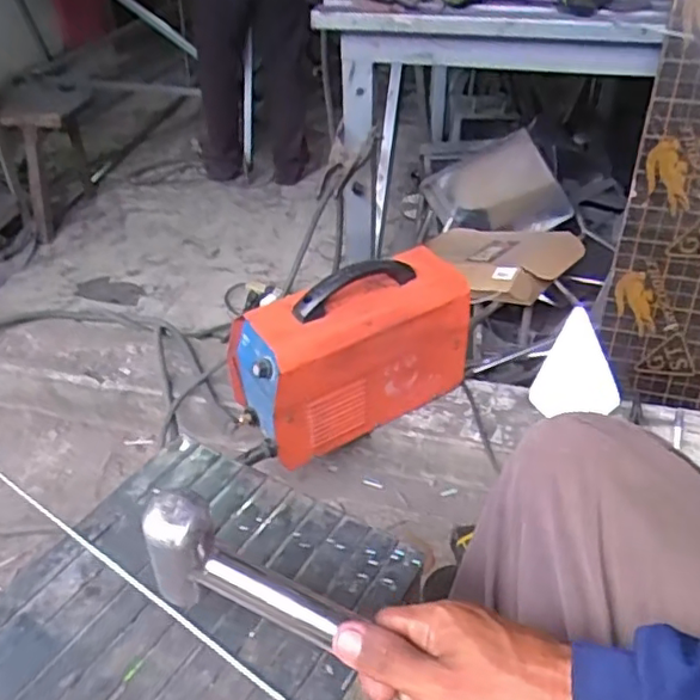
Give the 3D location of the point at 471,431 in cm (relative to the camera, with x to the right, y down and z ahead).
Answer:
(18.0, 12.2, 101.0)

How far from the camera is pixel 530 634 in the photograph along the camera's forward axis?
1.188ft

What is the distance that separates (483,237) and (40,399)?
1065 mm

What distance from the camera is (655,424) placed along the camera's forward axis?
40.34 inches

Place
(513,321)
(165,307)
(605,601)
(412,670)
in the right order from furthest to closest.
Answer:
(165,307) → (513,321) → (605,601) → (412,670)

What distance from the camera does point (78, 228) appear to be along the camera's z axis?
2195mm

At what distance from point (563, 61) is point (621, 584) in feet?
2.653

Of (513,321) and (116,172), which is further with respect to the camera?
(116,172)

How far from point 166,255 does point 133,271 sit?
0.422 feet

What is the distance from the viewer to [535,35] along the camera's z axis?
0.939m

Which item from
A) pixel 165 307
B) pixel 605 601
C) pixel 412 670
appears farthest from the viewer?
pixel 165 307

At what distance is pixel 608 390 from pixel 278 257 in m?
1.277

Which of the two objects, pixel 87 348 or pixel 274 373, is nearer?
pixel 274 373

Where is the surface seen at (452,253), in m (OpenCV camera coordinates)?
(0.243, -0.229, 1.619)

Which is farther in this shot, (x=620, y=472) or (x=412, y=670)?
(x=620, y=472)

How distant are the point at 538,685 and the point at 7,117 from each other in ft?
7.076

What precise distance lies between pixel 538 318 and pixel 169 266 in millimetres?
1086

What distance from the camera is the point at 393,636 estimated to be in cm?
37.0

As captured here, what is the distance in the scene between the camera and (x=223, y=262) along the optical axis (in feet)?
6.862

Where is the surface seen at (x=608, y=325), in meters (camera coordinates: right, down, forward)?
(0.419, -0.040, 1.101)

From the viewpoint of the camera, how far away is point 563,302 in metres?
1.745

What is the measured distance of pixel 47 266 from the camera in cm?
205.0

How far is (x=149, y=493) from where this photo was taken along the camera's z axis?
1.855 feet
